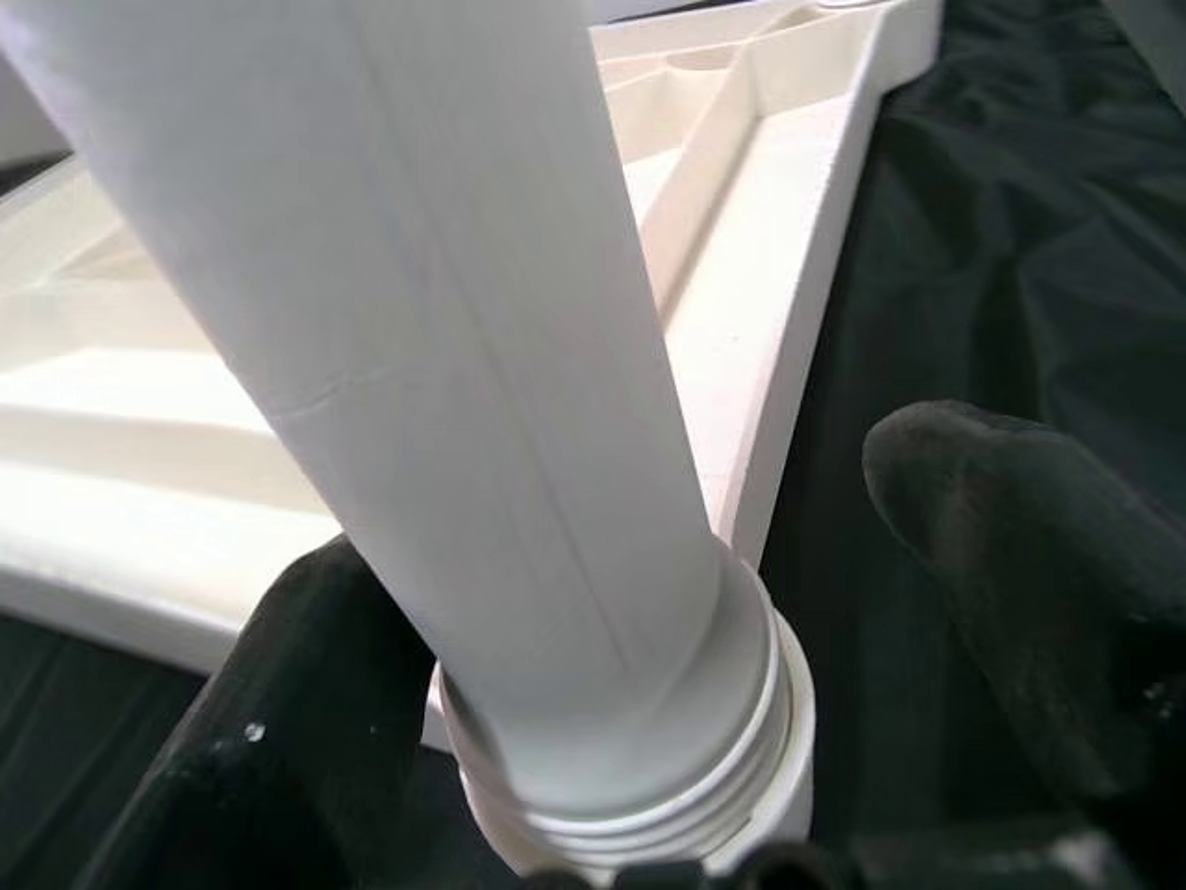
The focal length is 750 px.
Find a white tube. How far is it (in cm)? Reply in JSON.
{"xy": [373, 186], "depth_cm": 5.2}
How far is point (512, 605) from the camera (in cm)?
6.5
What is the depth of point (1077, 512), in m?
0.065
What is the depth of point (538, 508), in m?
0.062
